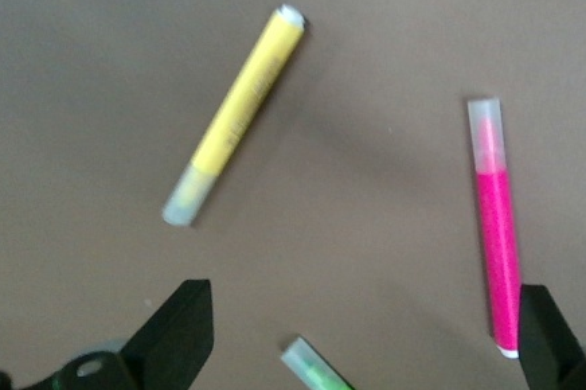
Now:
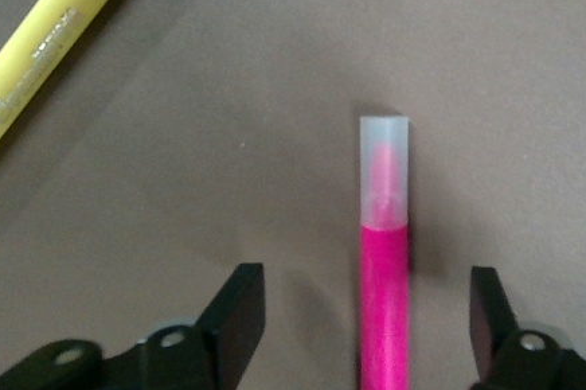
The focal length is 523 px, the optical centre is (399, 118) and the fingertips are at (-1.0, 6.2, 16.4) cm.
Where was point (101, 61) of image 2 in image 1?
[290, 90]
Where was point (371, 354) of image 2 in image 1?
[493, 253]
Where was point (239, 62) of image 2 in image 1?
[380, 78]
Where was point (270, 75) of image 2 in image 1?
[402, 84]
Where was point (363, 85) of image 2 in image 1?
[465, 81]
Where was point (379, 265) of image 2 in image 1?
[491, 197]
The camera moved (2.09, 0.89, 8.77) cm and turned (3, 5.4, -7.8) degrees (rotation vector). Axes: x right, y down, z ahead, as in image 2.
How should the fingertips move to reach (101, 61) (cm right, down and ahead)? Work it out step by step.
Match in image 1: (290, 90)
Lens distortion: small
Corrected for the turn = (290, 90) rotated by (-3, -5.4, 7.8) degrees = (241, 99)
Disparity in x = 241 − 101 = 140 px
Pixels from centre = 241 − 399 = -158 px
Depth = (focal length × move right − pixels from centre × move ahead) ÷ disparity = (523 × 2.09 − (-158) × 8.77) ÷ 140 = (1093.07 − (-1385.66)) ÷ 140 = 2478.73 ÷ 140 = 17.7 cm
Right of the camera = (x − centre x) × depth ÷ focal length = (101 − 399) × 17.7 ÷ 523 = -10.1 cm
Down from the camera = (y − centre y) × depth ÷ focal length = (61 − 118) × 17.7 ÷ 523 = -1.9 cm
From the fingertips = (right, down, depth) − fingertips = (-10.1, -1.9, 17.7) − (-1.0, 6.2, 16.4) = (-9.1, -8.1, 1.3) cm
Between the fingers? no
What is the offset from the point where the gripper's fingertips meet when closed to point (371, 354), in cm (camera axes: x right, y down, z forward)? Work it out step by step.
Match in image 1: (493, 253)
Lens distortion: small
Corrected for the turn = (493, 253) rotated by (-3, -5.4, 7.8) degrees = (423, 289)
Disparity in y = 289 − 354 = -65 px
Pixels from centre = 289 − 118 = 171 px
Depth = (focal length × move down − pixels from centre × move ahead) ÷ disparity = (523 × 0.89 − 171 × 8.77) ÷ (-65) = (465.47 − 1499.67) ÷ (-65) = -1034.2 ÷ (-65) = 15.9 cm
Right of the camera = (x − centre x) × depth ÷ focal length = (371 − 399) × 15.9 ÷ 523 = -0.9 cm
Down from the camera = (y − centre y) × depth ÷ focal length = (354 − 118) × 15.9 ÷ 523 = 7.2 cm
From the fingertips = (right, down, depth) − fingertips = (-0.9, 7.2, 15.9) − (-1.0, 6.2, 16.4) = (0.1, 1.0, -0.5) cm
Between the fingers? yes
